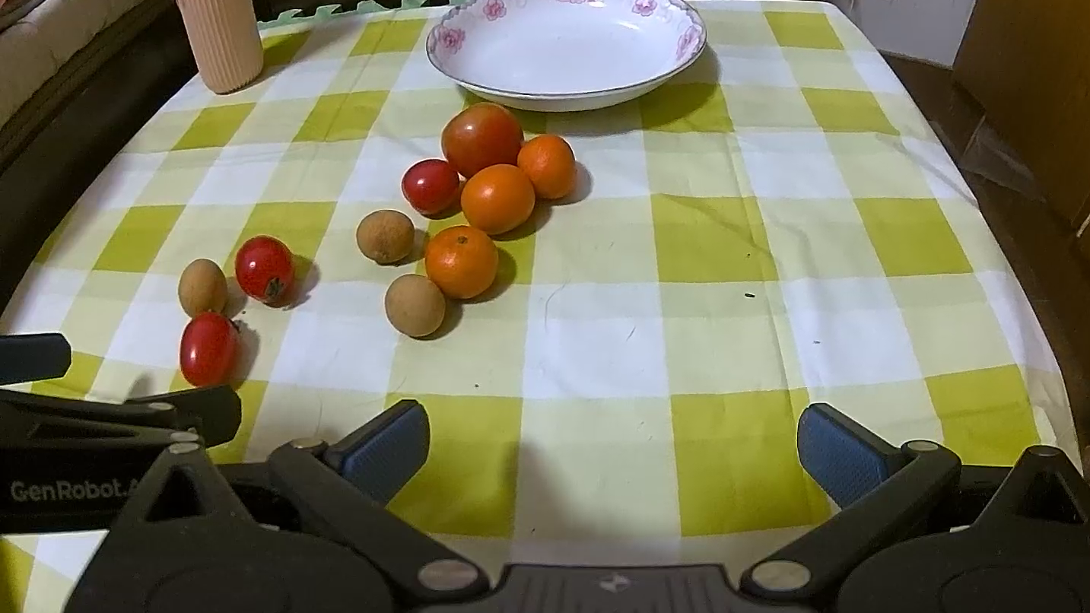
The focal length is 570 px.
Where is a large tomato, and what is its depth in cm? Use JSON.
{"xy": [481, 138], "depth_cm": 26.9}
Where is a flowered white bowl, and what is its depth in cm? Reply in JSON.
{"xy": [567, 45], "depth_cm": 38.4}
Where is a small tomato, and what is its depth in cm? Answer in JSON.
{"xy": [430, 185], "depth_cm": 26.8}
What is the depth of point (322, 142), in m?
0.318
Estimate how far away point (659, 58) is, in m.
0.358
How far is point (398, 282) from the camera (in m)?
0.224
